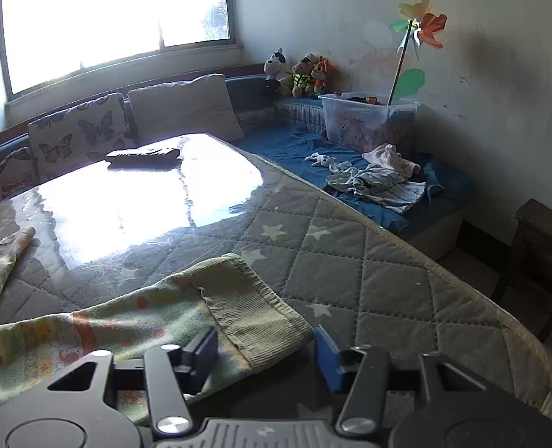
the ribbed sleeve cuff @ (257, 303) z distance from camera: 18.6 centimeters
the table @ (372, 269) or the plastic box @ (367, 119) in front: the table
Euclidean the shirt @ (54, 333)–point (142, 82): 248.6 centimeters
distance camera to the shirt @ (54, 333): 16.8 centimeters
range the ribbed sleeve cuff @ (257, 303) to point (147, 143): 174.5 centimeters
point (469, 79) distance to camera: 102.8 centimeters
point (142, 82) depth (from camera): 215.0 centimeters
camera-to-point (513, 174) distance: 98.7 centimeters
